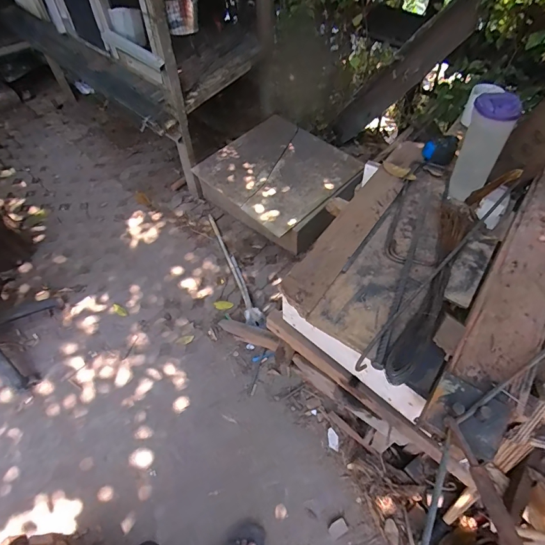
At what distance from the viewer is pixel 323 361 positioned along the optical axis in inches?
31.59

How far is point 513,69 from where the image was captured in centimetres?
127.1

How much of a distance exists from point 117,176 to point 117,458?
144.5cm

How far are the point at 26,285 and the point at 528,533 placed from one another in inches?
75.43

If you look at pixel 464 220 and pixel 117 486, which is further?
pixel 117 486

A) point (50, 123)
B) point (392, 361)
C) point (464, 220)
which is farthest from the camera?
point (50, 123)

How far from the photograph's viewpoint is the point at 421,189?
2.915ft

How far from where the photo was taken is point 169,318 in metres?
1.550

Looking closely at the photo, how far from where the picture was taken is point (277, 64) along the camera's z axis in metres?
1.692

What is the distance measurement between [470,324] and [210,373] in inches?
40.45

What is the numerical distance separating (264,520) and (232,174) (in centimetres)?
136.5

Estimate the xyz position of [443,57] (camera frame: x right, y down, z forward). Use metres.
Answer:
(0.660, -0.828, 1.408)

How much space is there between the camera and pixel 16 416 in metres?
1.345

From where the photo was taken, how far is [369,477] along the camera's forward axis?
1.124 m

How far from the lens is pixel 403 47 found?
4.864 ft

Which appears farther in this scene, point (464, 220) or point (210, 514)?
point (210, 514)

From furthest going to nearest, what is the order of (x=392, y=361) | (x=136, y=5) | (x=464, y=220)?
(x=136, y=5), (x=464, y=220), (x=392, y=361)

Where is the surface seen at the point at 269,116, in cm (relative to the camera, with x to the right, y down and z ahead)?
(-1.5, -82.3, 191.9)

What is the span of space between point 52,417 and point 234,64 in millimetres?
1623

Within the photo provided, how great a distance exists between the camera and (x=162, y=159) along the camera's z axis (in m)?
2.055

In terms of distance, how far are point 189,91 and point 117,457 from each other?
1433 mm

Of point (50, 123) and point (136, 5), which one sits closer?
point (136, 5)

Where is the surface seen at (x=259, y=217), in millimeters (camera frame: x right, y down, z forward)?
(-56, -237, 1560)
